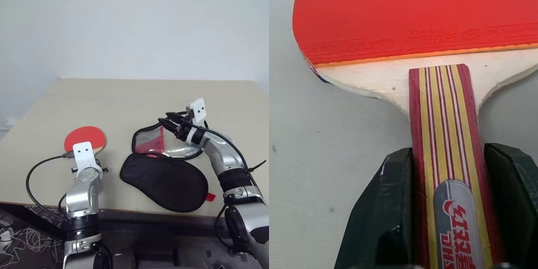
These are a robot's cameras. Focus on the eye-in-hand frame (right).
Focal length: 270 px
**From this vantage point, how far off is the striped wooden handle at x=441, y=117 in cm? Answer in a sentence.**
The picture puts the striped wooden handle at x=441, y=117 at a depth of 10.5 centimetres.

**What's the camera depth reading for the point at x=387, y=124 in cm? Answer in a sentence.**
Seen from the camera, the point at x=387, y=124 lies at a depth of 11.5 centimetres.

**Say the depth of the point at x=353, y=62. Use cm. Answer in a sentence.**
The camera's distance to the point at x=353, y=62 comes out to 13.2 centimetres.

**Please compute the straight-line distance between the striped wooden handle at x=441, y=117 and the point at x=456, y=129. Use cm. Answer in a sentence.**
In the real scene, the striped wooden handle at x=441, y=117 and the point at x=456, y=129 are separated by 0.8 centimetres, point to point.

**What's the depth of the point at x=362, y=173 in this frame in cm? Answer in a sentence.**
Seen from the camera, the point at x=362, y=173 lies at a depth of 10.7 centimetres.

